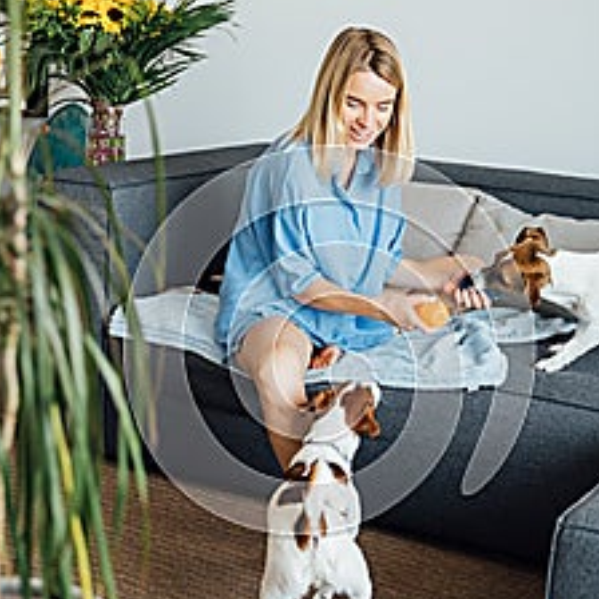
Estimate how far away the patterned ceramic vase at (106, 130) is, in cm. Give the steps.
Edge pixels: (103, 103), (99, 165)
Actual size ≈ 15.8 cm
Apparent size = √((103 − 99)² + (165 − 103)²) = 62 px
Focal length ≈ 1470 px
Depth = focal length × actual size / apparent size = 1470 × 15.8 / 62 = 374.6 cm
